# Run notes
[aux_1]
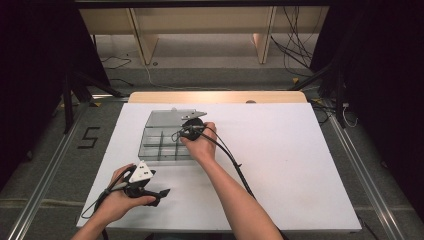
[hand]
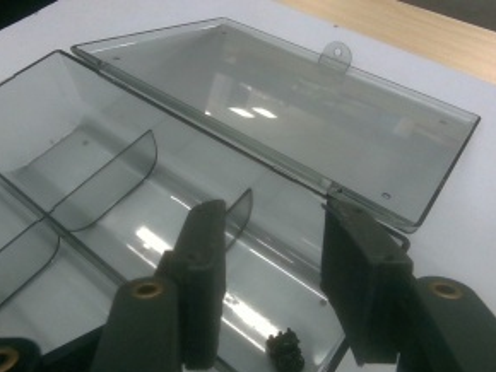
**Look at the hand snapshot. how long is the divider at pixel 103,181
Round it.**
6 cm

